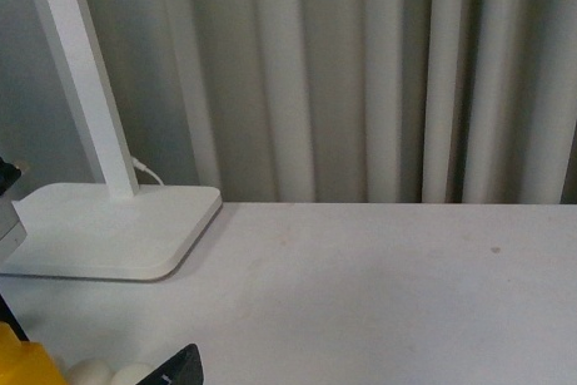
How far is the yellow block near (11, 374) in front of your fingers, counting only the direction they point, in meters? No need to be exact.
About 0.10m.

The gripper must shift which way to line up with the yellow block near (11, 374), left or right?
Left.

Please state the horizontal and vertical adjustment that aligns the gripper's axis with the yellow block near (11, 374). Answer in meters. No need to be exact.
0.17m left, 0.10m down.

